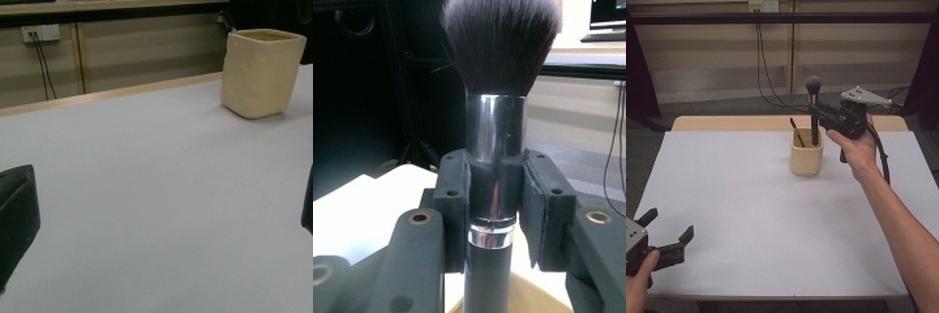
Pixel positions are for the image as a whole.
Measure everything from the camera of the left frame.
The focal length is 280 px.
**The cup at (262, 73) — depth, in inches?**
14.3 in

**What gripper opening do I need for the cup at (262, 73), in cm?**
9.6 cm

